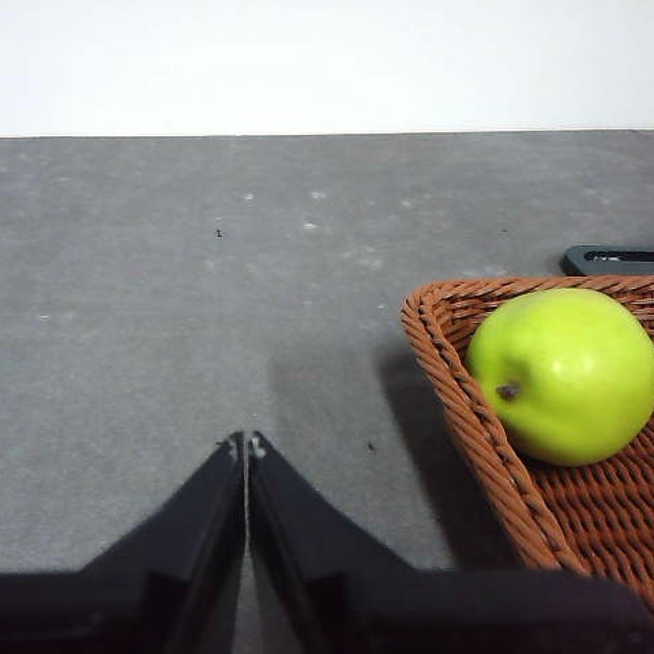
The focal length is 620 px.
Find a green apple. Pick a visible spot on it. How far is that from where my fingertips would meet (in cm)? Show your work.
Where the fingertips would meet: pixel (245, 452), depth ~ 13.3 cm
Green apple: pixel (567, 374), depth ~ 23.1 cm
Ahead = object depth - fingertip depth = 23.1 - 13.3 = 9.8 cm
Right of the fingertips ~ 11.9 cm
Down from the fingertips ~ -1.0 cm
Total distance = sqrt(ahead**2 + right**2 + down**2) = sqrt(9.8**2 + 11.9**2 + (-1.0)**2) = 15.4 cm
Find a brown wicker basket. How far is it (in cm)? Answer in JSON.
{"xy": [481, 423], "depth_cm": 22.2}
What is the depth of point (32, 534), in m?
0.255
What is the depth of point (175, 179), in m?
0.614
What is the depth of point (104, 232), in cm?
50.8
